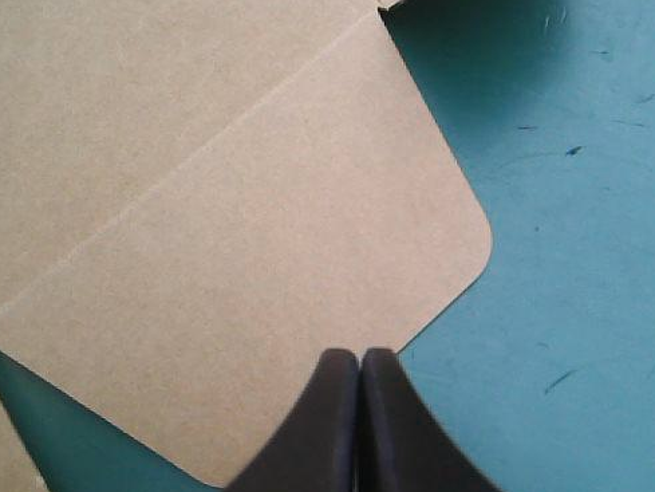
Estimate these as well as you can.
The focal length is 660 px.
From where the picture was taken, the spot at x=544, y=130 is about 23 cm away.
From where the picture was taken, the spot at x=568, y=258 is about 21 cm away.
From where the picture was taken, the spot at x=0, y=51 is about 25 cm away.
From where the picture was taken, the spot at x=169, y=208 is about 23 cm away.
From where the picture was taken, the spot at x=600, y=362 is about 20 cm away.
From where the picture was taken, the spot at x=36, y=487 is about 21 cm away.
